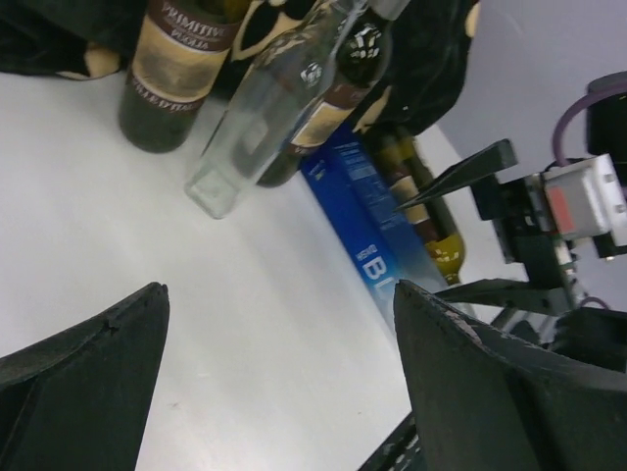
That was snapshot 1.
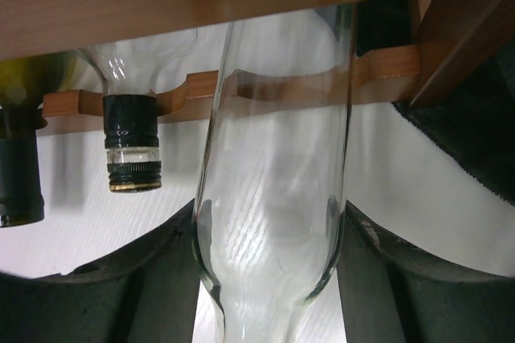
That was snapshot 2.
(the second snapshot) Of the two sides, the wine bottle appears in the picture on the left.
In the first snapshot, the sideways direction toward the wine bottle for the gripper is left.
